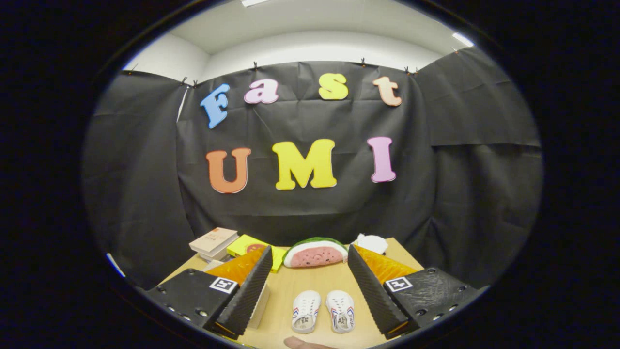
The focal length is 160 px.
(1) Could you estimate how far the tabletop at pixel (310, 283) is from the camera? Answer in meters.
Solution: approx. 0.467 m
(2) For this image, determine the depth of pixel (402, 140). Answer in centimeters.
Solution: approx. 84.9 cm
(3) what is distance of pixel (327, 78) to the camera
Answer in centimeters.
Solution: approx. 85.4 cm
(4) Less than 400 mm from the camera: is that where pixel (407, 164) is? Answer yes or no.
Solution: no
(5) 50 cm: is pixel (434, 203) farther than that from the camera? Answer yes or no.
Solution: yes
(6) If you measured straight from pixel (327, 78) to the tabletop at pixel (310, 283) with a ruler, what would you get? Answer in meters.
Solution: approx. 1.315 m
